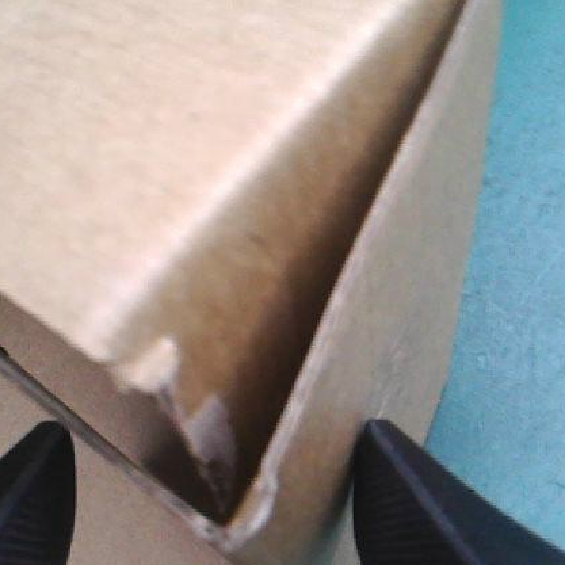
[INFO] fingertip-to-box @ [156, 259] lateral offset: left: 0.6 cm
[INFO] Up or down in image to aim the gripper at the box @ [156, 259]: up
